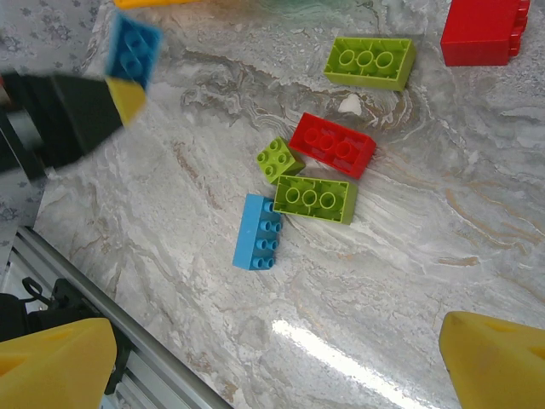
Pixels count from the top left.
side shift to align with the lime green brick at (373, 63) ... 3 inches right
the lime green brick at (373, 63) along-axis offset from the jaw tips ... 8 inches
